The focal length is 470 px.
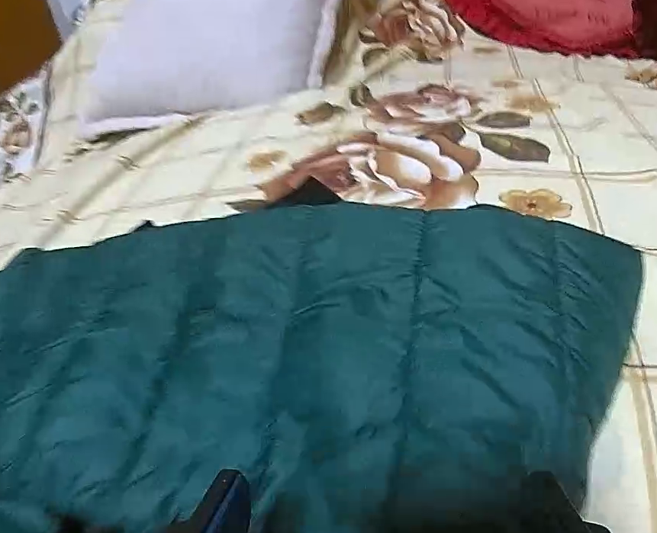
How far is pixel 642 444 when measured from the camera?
0.561 feet

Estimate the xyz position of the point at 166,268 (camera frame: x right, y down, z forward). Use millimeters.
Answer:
(-80, -1, 225)

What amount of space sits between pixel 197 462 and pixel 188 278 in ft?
0.307

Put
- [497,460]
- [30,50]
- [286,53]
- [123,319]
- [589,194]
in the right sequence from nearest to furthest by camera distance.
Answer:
[497,460] < [123,319] < [589,194] < [286,53] < [30,50]

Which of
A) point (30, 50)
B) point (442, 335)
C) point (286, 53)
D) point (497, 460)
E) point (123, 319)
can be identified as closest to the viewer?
point (497, 460)

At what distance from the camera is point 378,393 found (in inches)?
5.96

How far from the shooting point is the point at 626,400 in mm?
191

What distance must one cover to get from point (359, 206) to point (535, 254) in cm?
8.3

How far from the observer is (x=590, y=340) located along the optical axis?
15.8cm

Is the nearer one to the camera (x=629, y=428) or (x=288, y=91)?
(x=629, y=428)

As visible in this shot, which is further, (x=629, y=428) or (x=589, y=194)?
(x=589, y=194)

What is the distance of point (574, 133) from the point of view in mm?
408

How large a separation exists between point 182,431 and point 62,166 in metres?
0.689

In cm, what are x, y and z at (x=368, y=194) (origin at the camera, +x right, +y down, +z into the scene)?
(3.1, -5.8, 37.6)

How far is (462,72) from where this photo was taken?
0.689 metres

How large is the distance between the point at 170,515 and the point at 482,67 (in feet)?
2.507

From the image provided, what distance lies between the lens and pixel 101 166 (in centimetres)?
59.9

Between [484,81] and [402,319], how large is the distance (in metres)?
0.494

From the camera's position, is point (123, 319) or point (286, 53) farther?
point (286, 53)

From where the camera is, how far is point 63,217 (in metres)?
0.500

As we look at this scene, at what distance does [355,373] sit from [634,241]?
9.34 inches

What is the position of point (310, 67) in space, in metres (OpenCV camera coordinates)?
(-0.033, -0.304, 0.672)

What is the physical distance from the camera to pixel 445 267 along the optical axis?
0.183m
